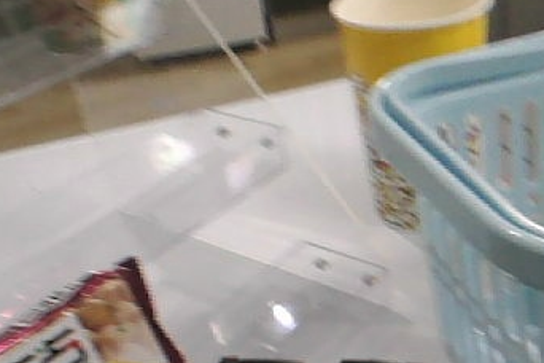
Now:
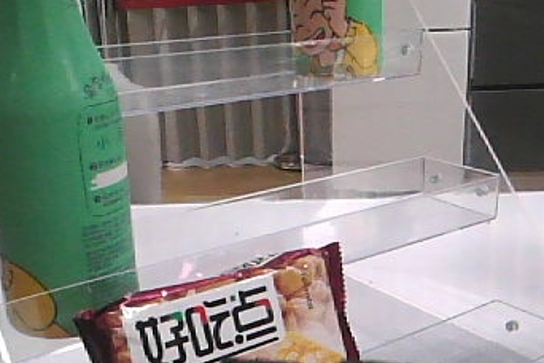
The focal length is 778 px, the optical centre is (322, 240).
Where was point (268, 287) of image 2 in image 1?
[73, 328]
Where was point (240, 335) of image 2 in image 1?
out of view
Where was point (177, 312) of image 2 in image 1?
out of view
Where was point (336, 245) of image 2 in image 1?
[134, 261]
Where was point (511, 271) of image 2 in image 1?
[320, 192]
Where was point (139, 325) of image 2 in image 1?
out of view
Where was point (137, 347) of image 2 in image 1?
out of view
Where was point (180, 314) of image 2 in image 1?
out of view
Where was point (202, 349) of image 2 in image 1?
out of view
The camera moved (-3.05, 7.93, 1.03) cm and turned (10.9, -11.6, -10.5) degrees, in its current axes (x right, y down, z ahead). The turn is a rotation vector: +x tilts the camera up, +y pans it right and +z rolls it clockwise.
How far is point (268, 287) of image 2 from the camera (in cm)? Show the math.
Match in image 1: (73, 328)
Lens distortion: small
Without the rotation = (73, 328) rotated by (-10.9, 11.6, 10.5) degrees = (207, 442)
Shift in y = 442 - 287 = 155 px
Pixels from centre = 442 - 240 = 202 px
Depth = (focal length × move down - pixels from centre × move ahead) / shift = (778 × 7.93 - 202 × 1.03) / 155 = (6169.54 - 208.06) / 155 = 5961.48 / 155 = 38.5 cm
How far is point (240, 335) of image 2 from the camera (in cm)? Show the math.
Match in image 1: out of view, so can't triangulate
Estimated depth ≈ 37.4 cm
